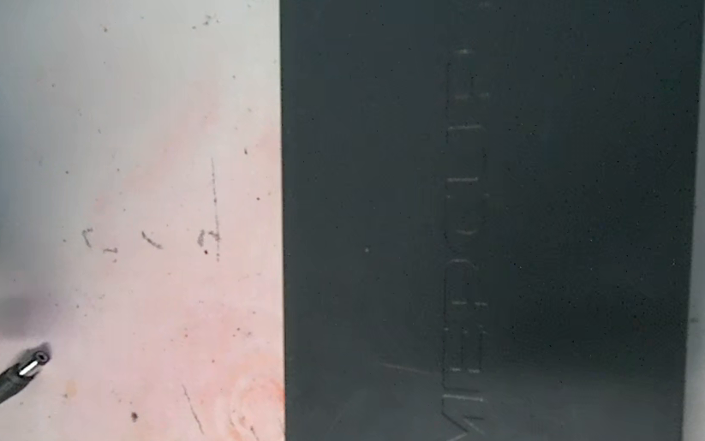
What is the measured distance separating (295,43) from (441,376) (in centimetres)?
8.8

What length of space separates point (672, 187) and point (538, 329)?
4.1cm

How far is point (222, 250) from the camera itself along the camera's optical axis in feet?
0.684

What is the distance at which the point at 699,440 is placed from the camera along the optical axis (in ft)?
0.400

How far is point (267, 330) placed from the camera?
197 millimetres

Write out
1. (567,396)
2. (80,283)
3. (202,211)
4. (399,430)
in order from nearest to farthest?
(567,396)
(399,430)
(202,211)
(80,283)

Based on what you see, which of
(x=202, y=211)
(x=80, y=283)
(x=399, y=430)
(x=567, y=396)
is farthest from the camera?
(x=80, y=283)

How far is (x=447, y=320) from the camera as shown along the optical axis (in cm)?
13.6

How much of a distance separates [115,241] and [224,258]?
0.162 feet

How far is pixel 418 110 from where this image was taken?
0.471 ft

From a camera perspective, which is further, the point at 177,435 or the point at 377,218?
the point at 177,435

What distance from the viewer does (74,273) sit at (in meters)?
0.246

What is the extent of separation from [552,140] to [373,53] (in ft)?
0.164

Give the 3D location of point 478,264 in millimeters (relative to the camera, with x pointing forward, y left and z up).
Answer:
(133, -30, -10)

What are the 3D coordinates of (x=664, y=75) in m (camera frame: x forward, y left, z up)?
(0.112, -0.064, 0.028)

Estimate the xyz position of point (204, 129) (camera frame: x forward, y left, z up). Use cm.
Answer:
(21.4, 4.5, 2.6)

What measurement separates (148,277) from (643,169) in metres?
0.174

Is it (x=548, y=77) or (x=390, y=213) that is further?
(x=390, y=213)

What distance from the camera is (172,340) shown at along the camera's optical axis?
219 millimetres

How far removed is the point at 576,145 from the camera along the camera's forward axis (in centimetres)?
12.2

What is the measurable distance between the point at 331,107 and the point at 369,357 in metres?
0.060

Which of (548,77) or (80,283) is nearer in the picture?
(548,77)

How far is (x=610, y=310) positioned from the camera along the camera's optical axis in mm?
115
